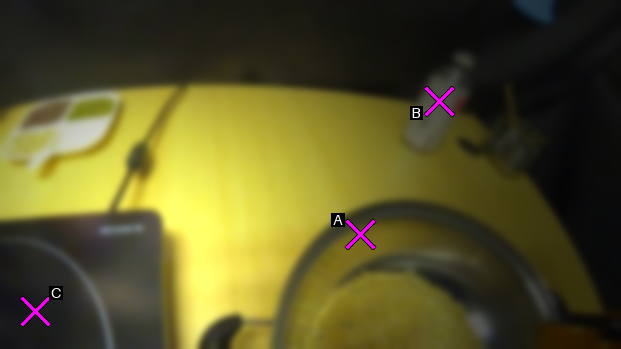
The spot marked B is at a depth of 41 centimetres.
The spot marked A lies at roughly 23 centimetres from the camera.
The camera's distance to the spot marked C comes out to 13 centimetres.
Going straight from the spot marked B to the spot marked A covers 29 centimetres.
